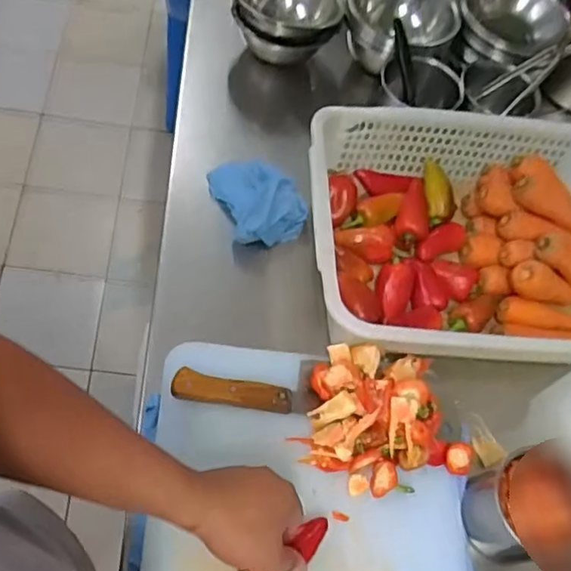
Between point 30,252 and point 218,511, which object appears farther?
point 30,252

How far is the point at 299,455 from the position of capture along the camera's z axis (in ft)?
2.103

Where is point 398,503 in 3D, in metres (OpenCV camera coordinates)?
(0.123, 0.241, 0.634)

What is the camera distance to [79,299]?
162.6 cm

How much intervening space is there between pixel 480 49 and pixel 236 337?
643mm

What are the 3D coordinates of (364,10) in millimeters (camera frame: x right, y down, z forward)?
(116, -432, 1042)

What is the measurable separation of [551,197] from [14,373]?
2.470 feet

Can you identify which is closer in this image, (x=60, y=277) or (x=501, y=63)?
(x=501, y=63)

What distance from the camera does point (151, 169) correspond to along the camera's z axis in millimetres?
1866

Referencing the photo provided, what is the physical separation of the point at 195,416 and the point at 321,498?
0.168m

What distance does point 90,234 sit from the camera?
1.728m

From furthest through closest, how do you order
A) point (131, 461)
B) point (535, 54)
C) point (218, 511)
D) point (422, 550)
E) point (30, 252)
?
1. point (30, 252)
2. point (535, 54)
3. point (422, 550)
4. point (218, 511)
5. point (131, 461)

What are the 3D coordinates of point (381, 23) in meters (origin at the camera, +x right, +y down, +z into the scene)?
(0.146, -0.416, 1.056)

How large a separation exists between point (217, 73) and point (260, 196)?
0.307m

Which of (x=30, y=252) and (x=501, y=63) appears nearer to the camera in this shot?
(x=501, y=63)

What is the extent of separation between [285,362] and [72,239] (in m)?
1.217

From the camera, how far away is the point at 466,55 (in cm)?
105.7

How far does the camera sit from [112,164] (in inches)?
74.27

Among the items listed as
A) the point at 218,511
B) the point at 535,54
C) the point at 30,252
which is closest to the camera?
the point at 218,511

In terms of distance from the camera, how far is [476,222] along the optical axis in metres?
0.890

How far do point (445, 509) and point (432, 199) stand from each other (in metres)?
0.415

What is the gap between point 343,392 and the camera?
2.166 ft

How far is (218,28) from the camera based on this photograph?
0.982 meters
